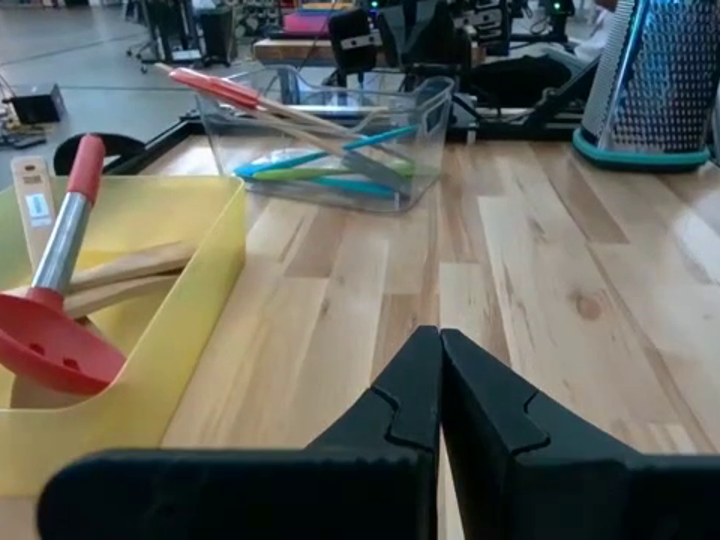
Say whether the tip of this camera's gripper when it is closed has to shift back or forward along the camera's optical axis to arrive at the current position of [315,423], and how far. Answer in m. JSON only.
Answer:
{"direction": "forward", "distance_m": 0.165}

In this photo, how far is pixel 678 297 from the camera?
350 millimetres

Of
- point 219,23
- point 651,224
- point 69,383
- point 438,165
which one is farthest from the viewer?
point 219,23

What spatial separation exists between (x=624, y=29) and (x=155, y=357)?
0.588 meters

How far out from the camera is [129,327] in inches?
13.22

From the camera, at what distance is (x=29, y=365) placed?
21.2 centimetres

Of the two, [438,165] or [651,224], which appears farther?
[438,165]

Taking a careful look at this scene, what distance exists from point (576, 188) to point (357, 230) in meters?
0.262

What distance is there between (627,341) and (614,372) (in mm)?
36

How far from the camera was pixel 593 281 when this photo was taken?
0.376m

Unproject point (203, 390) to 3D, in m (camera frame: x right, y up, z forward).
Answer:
(-0.094, -0.073, 0.299)

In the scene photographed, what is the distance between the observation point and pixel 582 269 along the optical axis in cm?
39.2

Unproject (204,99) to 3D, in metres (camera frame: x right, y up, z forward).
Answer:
(-0.160, 0.177, 0.519)

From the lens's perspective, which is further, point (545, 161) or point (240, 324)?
point (545, 161)

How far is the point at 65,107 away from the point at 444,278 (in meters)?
4.439

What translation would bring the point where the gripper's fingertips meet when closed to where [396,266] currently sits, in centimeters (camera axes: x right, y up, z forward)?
(1.4, 2.3, 30.3)

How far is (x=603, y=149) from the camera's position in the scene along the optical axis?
585 millimetres

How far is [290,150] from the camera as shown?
0.528 m

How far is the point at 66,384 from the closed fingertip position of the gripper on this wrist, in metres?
0.191

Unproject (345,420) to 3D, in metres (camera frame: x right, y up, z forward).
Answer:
(-0.002, -0.021, 0.067)

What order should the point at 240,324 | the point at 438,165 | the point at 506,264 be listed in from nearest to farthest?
the point at 240,324, the point at 506,264, the point at 438,165

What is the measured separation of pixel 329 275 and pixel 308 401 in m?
0.136

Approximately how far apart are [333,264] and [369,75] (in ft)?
0.979

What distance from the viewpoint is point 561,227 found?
45.7cm

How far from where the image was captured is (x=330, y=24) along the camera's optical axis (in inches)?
20.09

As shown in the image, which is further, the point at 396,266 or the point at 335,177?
the point at 335,177

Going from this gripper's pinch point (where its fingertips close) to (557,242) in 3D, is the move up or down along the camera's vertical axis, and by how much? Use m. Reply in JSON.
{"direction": "up", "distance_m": 0.045}
